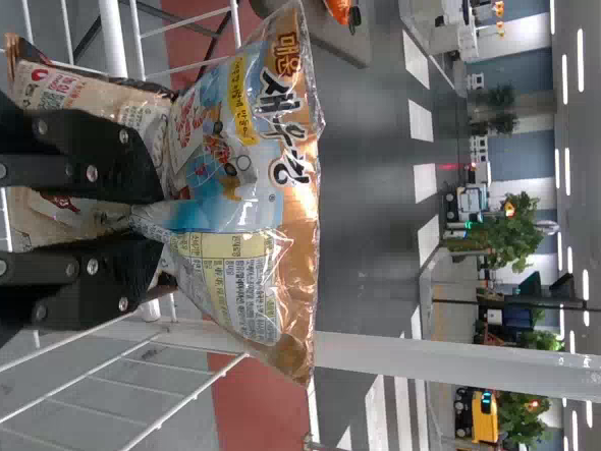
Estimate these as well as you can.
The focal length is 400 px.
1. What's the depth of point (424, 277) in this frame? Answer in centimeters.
564.1 centimeters
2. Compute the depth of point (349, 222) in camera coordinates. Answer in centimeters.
349.1 centimeters
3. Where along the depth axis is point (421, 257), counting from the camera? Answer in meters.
5.817 meters
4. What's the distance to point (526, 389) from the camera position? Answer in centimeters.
17.7 centimeters
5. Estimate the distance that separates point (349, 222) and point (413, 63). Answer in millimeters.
3513 millimeters
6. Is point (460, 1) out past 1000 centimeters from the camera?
nope
